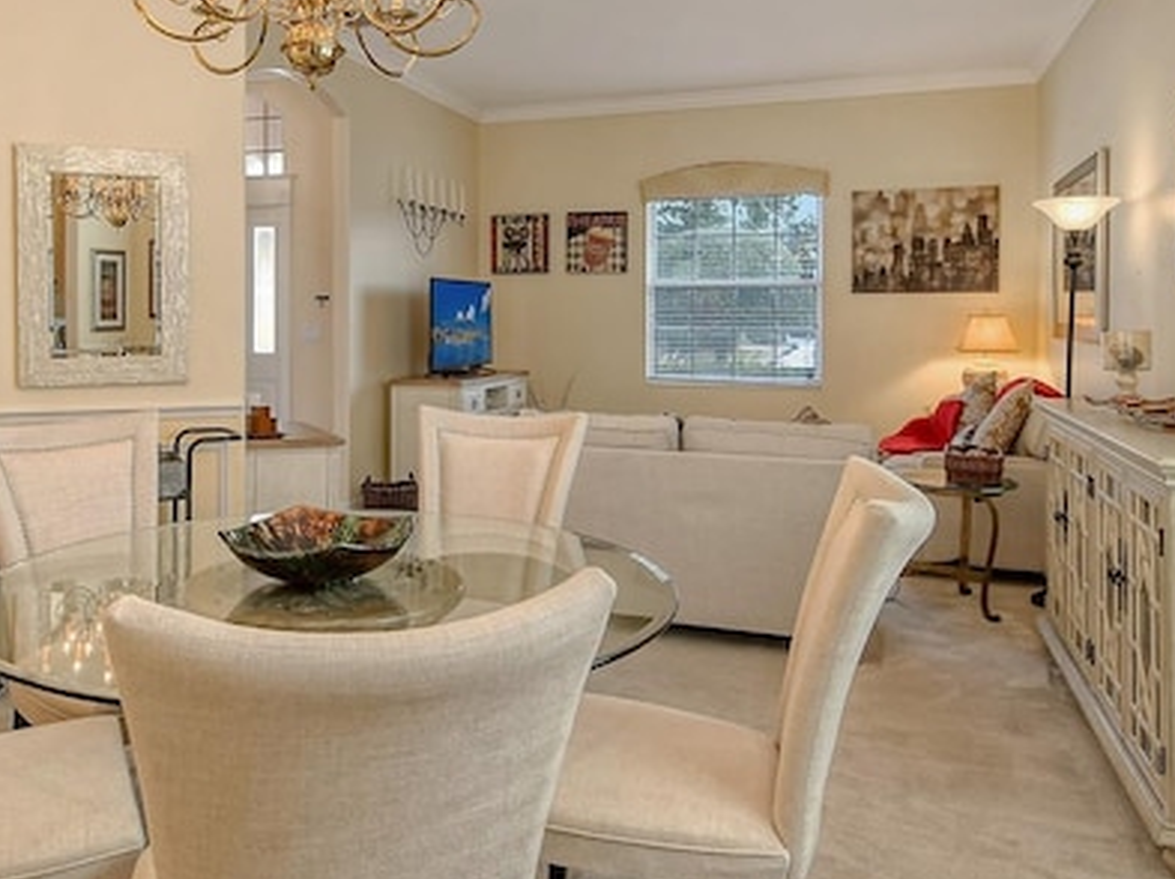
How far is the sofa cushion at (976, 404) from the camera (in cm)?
580.1
